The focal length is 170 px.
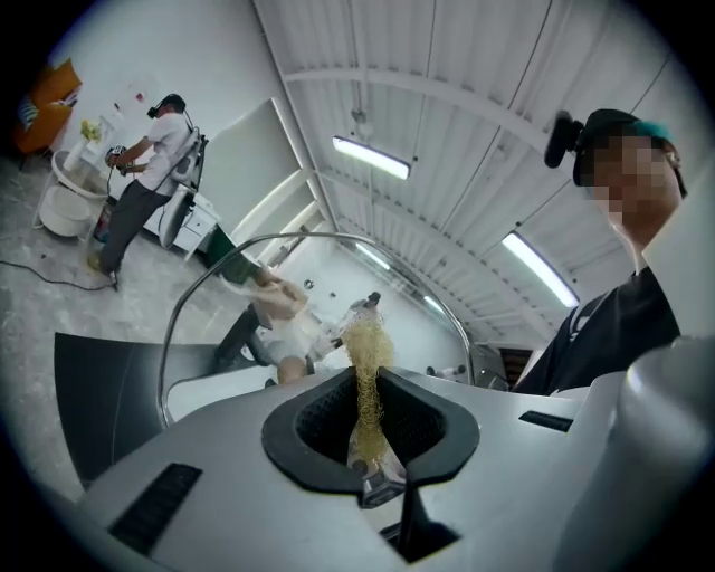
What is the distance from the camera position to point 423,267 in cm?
389.2

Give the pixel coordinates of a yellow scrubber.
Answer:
[366, 374]

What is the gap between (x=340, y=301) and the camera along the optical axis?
197.86 inches

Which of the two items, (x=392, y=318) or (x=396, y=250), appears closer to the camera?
(x=396, y=250)

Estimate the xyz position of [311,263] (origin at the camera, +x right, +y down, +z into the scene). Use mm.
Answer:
(-1628, -672, 5127)

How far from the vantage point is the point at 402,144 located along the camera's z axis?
5.476ft

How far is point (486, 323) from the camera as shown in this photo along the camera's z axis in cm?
361.4

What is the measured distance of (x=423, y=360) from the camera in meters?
4.550

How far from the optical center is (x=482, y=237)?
6.582 feet

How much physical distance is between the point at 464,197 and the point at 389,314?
12.321 ft

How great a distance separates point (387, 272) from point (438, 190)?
3290 mm

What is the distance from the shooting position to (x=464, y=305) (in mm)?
3866

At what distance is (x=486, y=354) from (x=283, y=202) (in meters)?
6.772

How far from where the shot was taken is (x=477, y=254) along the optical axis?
2311 millimetres

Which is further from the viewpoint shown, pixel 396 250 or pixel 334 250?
pixel 334 250

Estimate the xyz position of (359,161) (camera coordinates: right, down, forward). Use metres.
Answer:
(-0.068, -2.006, 2.399)

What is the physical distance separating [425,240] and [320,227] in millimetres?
3044

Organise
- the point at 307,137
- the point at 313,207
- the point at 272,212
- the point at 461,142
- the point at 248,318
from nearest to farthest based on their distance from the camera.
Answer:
the point at 248,318 < the point at 461,142 < the point at 307,137 < the point at 272,212 < the point at 313,207
